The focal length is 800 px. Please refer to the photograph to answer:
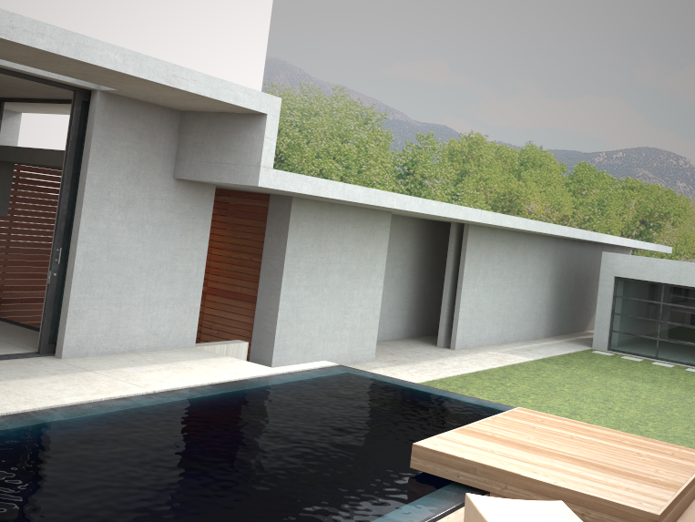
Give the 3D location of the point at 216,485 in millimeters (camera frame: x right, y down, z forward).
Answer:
(-975, 1652, 6157)

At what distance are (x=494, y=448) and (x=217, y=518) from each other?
2739 millimetres

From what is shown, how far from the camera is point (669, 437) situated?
12.7 m

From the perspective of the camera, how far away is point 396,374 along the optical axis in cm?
1490

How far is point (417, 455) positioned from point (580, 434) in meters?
2.09

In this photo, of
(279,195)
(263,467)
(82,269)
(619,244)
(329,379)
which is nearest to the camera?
(263,467)

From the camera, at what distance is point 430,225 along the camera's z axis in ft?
67.7

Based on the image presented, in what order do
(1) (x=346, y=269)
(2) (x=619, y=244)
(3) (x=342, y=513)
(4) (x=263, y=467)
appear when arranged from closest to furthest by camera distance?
(3) (x=342, y=513) < (4) (x=263, y=467) < (1) (x=346, y=269) < (2) (x=619, y=244)

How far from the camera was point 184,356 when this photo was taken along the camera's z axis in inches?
429

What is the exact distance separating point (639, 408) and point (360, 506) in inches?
401

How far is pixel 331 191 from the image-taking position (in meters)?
11.4

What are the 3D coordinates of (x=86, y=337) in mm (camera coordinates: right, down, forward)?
(-3213, 936, 10026)

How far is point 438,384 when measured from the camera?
573 inches

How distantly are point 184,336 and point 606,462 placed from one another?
6.25m

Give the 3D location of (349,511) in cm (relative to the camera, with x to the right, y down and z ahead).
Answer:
(1, 178, 597)

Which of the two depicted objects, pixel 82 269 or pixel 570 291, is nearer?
pixel 82 269

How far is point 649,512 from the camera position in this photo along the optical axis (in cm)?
601

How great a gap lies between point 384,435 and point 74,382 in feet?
11.0

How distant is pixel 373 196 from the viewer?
40.7ft

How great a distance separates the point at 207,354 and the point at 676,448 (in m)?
6.02

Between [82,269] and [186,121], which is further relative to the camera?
[186,121]

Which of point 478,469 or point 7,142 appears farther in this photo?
point 7,142

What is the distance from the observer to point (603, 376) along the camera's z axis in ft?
59.7
